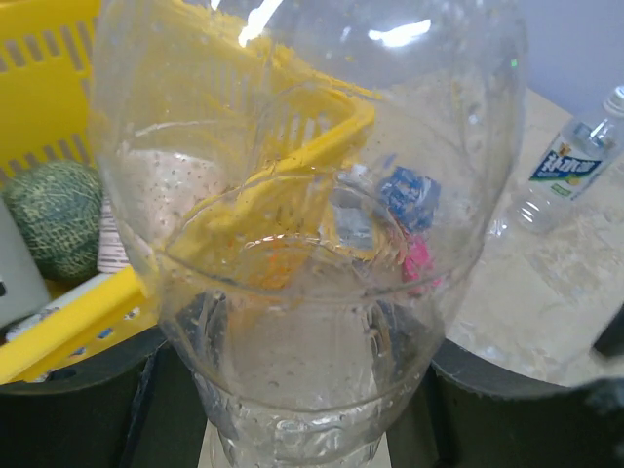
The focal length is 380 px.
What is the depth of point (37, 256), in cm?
33.4
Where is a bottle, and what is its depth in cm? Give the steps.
Position in the image: (588, 143)
Edge pixels: (553, 142), (596, 177)
Span in pixels = √((596 − 553)² + (177 − 142)²) = 55 px
Actual span ≈ 6.3 cm
Distance from the camera = focal length × actual span / span in pixels = 380 × 6.3 / 55 = 43.5 cm
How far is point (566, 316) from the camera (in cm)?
45.5
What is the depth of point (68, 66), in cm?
36.9
